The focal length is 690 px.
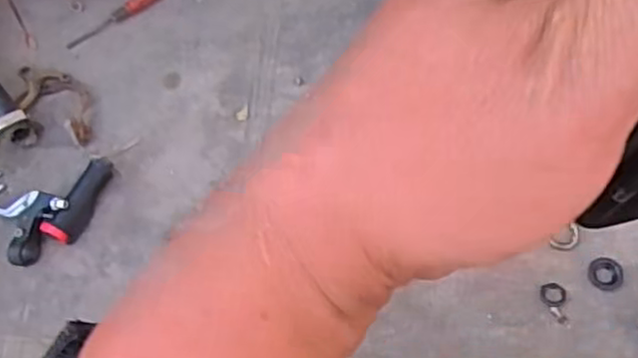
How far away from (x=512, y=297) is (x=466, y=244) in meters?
0.622

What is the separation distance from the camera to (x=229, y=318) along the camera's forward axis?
15.1cm

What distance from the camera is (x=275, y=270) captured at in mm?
150

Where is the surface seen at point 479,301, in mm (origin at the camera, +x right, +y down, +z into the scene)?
(170, 130, 727)

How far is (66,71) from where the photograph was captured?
0.856m

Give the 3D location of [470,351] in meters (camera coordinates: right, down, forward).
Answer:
(0.158, 0.179, 0.708)

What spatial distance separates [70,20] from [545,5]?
0.847 m

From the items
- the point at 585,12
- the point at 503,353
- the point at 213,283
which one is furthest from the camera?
the point at 503,353

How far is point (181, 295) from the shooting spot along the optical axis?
0.499ft

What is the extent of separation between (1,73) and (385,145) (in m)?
0.811

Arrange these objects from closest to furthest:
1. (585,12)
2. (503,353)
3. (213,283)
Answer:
(585,12) → (213,283) → (503,353)

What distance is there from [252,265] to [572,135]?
0.072 m

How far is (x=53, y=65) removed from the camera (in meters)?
0.856

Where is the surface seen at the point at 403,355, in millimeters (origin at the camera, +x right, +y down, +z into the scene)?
(88, 183, 712)

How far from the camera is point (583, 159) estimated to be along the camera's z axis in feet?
0.417

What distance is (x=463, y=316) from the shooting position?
2.367 feet

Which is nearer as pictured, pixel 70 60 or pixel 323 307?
pixel 323 307

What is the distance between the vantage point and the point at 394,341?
2.352 feet

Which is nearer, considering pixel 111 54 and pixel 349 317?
pixel 349 317

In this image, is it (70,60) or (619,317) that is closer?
(619,317)

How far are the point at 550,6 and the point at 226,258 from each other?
8.4 cm

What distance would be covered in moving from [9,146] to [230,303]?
28.94 inches

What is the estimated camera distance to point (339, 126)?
0.142m
